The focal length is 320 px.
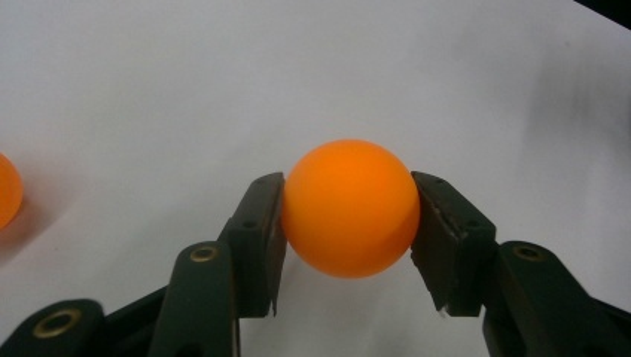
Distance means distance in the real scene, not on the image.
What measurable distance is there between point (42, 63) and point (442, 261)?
207 mm

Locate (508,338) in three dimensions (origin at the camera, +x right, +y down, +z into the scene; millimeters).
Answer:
(38, 32, 64)

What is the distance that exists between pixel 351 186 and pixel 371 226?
1.1 centimetres

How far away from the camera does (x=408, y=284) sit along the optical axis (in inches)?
5.82

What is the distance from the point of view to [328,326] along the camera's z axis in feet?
0.434

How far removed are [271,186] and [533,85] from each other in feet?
0.804

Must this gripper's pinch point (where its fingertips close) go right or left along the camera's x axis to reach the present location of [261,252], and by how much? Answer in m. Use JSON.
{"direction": "left", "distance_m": 0.022}

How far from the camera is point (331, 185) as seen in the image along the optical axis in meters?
0.078

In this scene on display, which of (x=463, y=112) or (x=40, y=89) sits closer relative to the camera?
(x=40, y=89)

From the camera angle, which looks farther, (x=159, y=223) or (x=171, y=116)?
(x=171, y=116)

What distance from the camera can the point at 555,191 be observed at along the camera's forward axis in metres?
0.196

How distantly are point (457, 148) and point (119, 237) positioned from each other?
18.4 cm

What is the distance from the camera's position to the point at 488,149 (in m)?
0.201

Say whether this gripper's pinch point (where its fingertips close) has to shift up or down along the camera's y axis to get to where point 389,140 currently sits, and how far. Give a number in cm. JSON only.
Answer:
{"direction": "up", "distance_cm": 3.0}

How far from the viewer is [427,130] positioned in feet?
0.652

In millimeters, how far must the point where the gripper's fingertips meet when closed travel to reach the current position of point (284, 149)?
66

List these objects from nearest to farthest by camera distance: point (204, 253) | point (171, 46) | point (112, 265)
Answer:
point (204, 253)
point (112, 265)
point (171, 46)

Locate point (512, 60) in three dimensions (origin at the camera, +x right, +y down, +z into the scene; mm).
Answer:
(157, -94, 255)

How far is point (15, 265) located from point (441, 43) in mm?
279

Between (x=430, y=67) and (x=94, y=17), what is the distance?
216 millimetres

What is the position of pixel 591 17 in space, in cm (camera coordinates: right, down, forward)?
(27.3, -16.0, 31.8)

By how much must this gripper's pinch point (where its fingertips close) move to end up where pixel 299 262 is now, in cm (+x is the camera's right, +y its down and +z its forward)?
(-1.7, 3.0, 2.9)

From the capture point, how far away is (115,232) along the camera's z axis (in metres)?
0.133

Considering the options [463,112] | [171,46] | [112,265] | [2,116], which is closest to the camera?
[112,265]

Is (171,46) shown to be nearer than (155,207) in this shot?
No

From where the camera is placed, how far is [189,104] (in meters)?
0.172

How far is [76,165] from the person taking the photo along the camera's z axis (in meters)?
0.143
